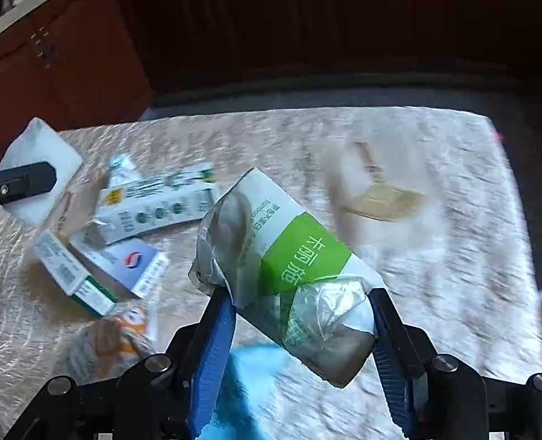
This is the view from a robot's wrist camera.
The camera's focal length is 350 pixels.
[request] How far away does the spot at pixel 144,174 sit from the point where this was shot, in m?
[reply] 0.375 m.
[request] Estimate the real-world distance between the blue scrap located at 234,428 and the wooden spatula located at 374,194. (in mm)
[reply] 212 mm.
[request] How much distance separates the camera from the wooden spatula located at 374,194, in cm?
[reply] 28.5 cm.
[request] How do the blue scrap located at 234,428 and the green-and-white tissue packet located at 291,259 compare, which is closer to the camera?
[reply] The green-and-white tissue packet.
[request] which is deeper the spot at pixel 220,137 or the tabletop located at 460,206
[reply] The spot at pixel 220,137.
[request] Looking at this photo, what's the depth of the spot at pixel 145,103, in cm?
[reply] 134.7 cm.
